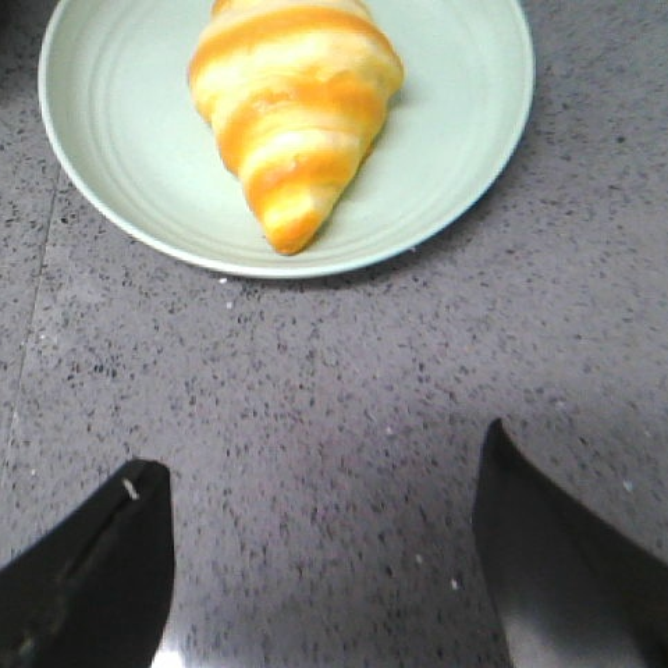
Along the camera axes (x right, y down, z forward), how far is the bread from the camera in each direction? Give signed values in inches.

(-0.2, -3.4, 9.7)

